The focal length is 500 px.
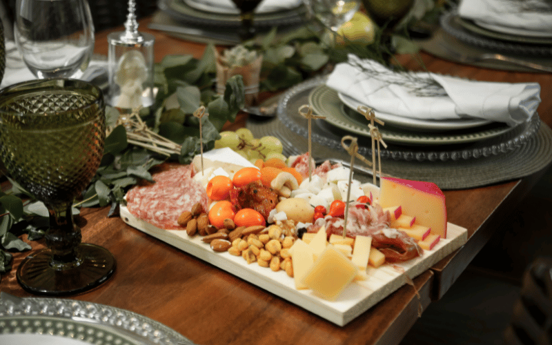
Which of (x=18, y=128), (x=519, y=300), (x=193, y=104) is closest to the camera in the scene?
(x=519, y=300)

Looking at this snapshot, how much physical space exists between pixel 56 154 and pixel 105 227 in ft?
0.69

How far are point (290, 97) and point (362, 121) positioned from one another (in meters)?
0.22

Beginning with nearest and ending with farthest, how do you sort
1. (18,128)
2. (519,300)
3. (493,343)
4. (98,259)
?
(519,300) → (18,128) → (98,259) → (493,343)

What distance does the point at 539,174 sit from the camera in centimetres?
92

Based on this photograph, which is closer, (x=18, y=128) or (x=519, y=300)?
(x=519, y=300)

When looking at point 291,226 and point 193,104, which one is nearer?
point 291,226

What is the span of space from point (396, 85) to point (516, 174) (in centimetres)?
29

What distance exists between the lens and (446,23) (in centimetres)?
161

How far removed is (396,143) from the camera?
97cm

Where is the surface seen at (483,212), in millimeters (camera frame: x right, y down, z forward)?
(327, 64, 792)

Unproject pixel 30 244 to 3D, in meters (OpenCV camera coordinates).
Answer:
(-0.35, 0.10, 0.71)

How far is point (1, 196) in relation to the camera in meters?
0.70

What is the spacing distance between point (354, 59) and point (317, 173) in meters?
0.43

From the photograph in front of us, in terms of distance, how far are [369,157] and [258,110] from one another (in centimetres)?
31

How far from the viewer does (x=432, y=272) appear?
660mm

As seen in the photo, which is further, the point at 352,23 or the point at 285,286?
the point at 352,23

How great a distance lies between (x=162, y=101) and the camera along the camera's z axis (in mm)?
1117

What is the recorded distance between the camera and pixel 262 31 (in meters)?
1.71

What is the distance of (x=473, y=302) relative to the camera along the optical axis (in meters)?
1.45

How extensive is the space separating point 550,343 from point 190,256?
1.49ft

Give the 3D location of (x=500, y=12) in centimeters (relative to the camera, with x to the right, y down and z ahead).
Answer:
(68, -49, 153)

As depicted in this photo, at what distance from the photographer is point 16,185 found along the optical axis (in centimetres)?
79
